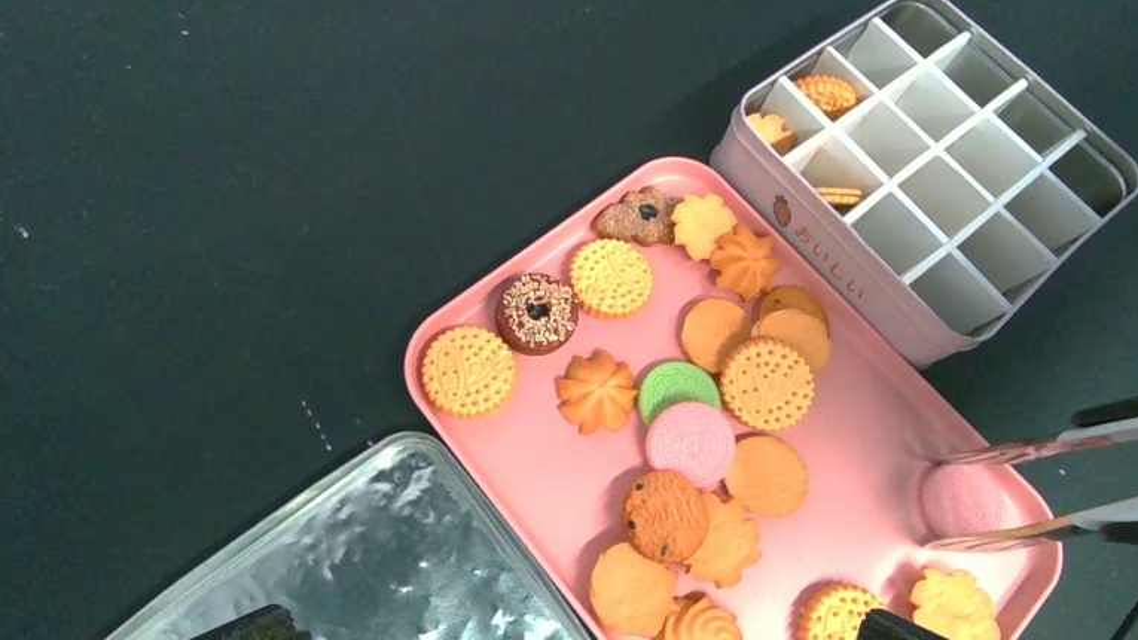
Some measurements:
**Question:** Compare the depth of the white gridded tin seen at (994, 177) and the pink tray seen at (555, 475). Which is farther?
**Answer:** the white gridded tin

**Question:** Check whether the round golden cookie seen at (467, 357) measures more than 70 millimetres from side to side. (Y/N)
**Answer:** N

**Question:** how far apart the white gridded tin seen at (994, 177) and the pink tray seen at (555, 475)
**Answer:** roughly 307 millimetres

**Question:** how wide would u say the white gridded tin seen at (994, 177) is
**Answer:** roughly 185 millimetres

